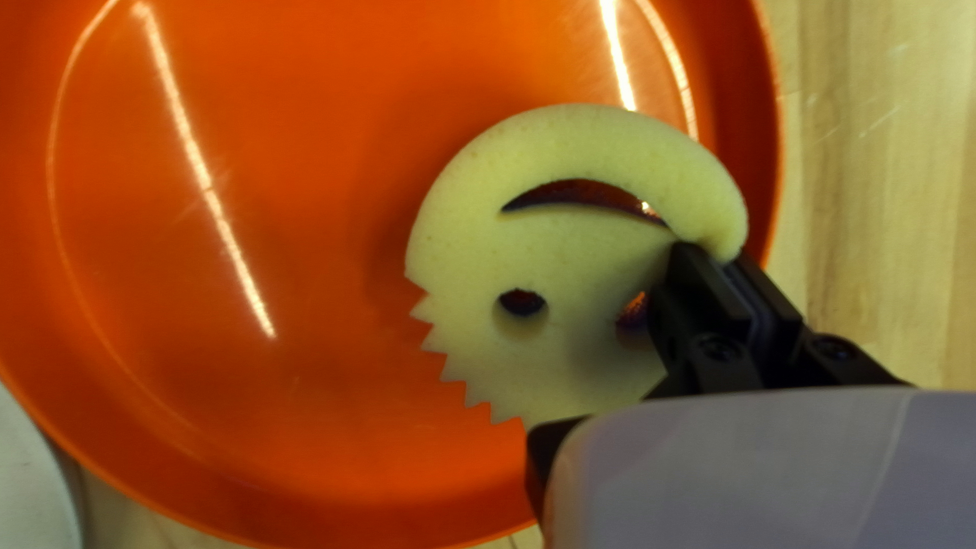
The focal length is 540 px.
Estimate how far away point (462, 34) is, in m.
0.167
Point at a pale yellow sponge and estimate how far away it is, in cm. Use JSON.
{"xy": [579, 250], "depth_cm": 14.7}
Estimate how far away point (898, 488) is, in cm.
6.4
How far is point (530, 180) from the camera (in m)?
0.139
